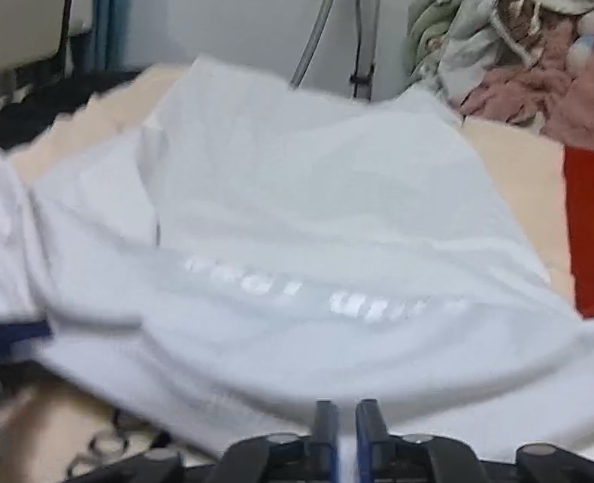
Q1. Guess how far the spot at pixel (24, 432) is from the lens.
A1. It's 20.9 cm away.

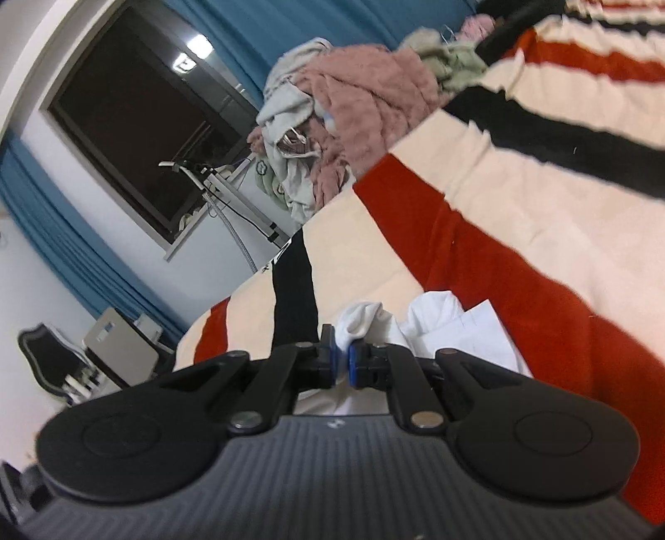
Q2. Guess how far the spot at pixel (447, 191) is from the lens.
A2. It's 33.3 cm away.

